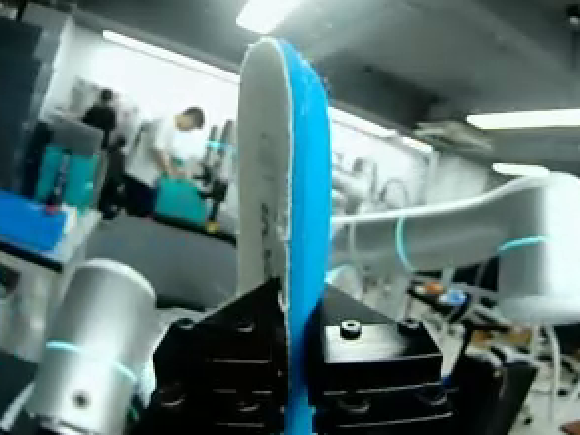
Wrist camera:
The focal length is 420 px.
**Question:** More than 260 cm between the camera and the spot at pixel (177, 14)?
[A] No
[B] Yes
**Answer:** B

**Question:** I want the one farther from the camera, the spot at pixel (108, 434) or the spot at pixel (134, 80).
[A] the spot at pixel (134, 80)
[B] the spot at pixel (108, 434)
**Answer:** A

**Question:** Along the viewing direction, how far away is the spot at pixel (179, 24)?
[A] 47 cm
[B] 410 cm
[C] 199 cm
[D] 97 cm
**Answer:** B

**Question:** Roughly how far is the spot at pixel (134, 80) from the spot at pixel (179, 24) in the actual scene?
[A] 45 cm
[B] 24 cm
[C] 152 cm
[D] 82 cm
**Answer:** D

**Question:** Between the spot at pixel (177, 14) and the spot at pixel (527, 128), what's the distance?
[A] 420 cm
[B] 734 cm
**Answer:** A

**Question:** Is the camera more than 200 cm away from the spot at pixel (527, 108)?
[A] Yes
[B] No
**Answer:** A

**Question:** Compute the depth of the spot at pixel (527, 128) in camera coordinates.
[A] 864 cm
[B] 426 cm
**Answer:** B

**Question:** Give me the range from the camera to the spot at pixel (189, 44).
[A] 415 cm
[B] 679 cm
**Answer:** A

